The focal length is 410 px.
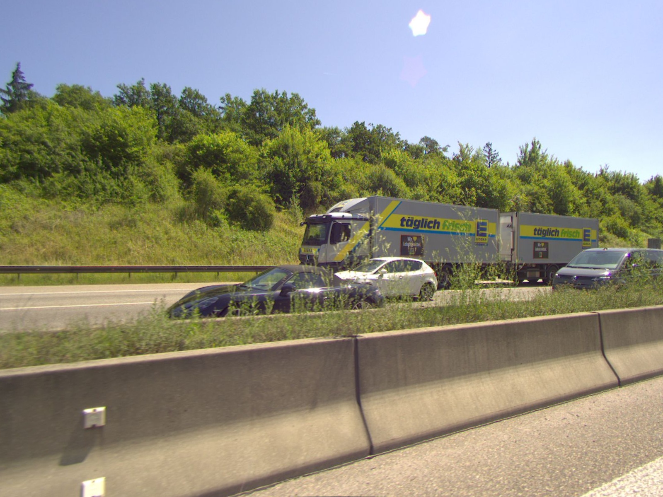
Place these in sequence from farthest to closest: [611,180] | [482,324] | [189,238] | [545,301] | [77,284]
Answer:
[611,180], [189,238], [77,284], [545,301], [482,324]

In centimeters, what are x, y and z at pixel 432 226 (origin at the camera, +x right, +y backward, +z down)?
(451, -1812, -93)

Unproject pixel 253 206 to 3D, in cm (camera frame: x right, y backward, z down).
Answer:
(-539, -2830, -275)

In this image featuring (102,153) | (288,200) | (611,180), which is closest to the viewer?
(102,153)

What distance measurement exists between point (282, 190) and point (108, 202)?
12966mm

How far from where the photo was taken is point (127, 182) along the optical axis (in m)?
26.6

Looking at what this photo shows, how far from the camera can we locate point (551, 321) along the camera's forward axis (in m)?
4.48

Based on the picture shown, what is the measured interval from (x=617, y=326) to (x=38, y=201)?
27067mm

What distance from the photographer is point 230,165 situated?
31.5m

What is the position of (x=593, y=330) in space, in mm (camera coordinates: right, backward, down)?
(3175, -4874, 953)

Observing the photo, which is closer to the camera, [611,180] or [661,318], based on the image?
[661,318]

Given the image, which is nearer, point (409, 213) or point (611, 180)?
point (409, 213)

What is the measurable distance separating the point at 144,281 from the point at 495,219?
54.2 feet

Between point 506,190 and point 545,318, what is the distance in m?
46.1

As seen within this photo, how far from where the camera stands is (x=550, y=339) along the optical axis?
4.45m

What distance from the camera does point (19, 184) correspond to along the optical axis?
2357 centimetres

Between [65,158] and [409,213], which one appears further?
[65,158]

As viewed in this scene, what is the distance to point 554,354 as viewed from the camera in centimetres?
440

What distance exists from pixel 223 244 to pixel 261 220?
4320 millimetres

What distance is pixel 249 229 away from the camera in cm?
2740

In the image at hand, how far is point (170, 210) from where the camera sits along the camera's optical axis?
2681cm

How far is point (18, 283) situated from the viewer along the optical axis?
15565mm

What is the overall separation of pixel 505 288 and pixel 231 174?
2755 cm
